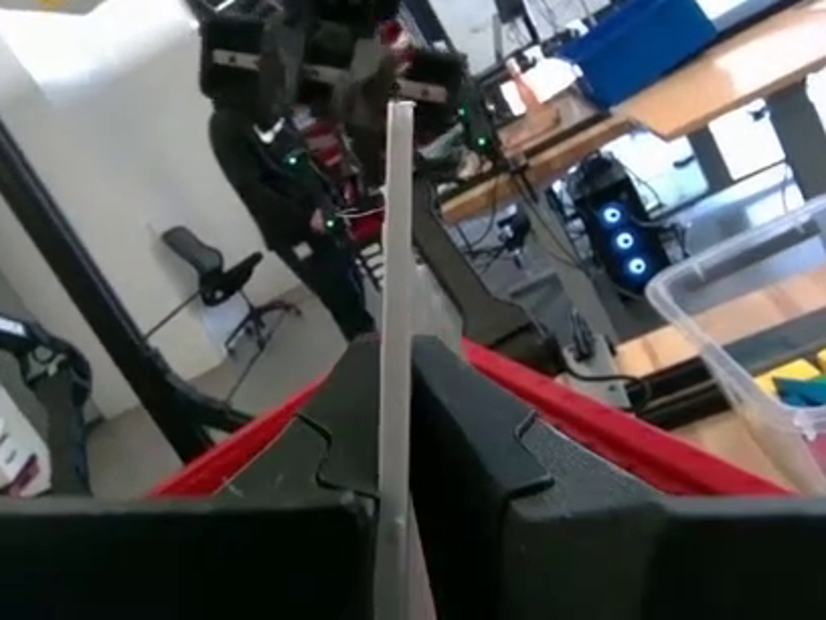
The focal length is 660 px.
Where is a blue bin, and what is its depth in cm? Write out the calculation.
Pixel: (656, 31)
Edge pixels: (616, 11), (661, 75)
Size in the image = sqrt((661 - 616)^2 + (75 - 11)^2) = 78 px
Physical size: about 27.7 cm
Depth = focal length * physical size / size in the image = 660 * 27.7 / 78 = 234.4 cm
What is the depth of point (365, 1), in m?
0.470
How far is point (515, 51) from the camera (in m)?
3.423
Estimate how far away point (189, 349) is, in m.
4.932
